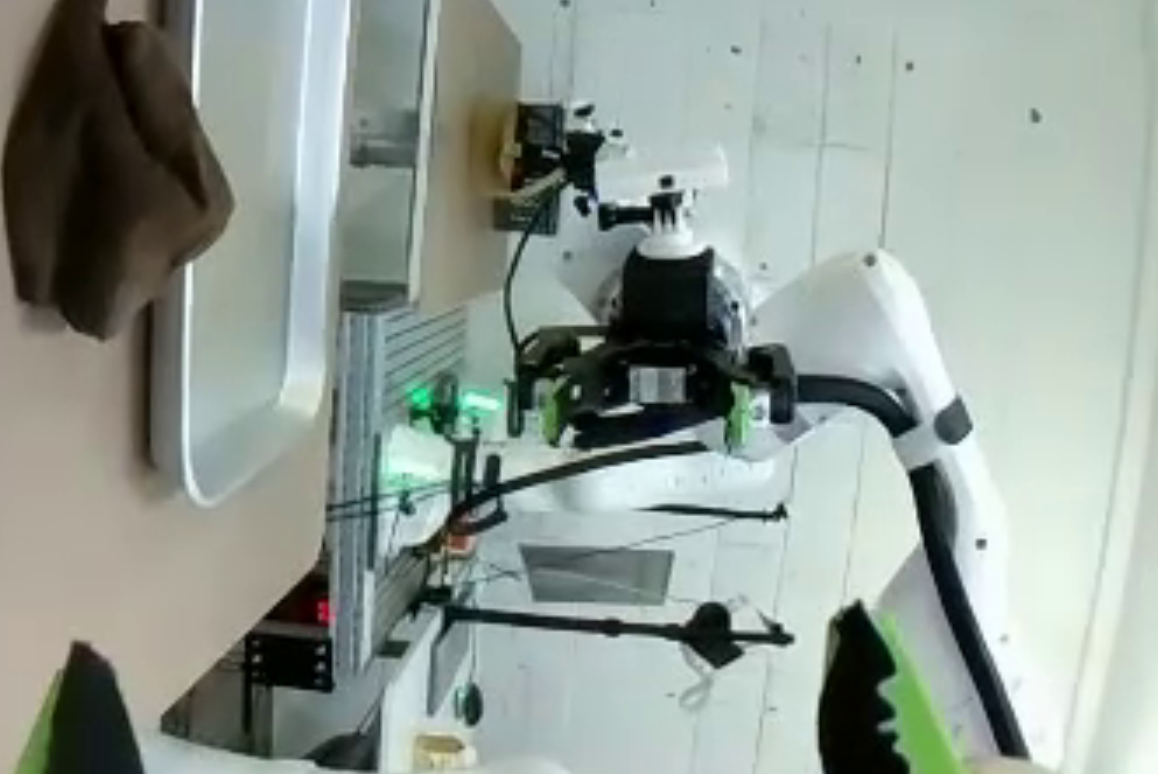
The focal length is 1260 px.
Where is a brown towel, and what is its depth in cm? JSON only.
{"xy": [113, 187], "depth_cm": 51.2}
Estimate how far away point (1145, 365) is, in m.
3.460
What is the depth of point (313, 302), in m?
0.937
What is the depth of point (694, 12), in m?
3.941
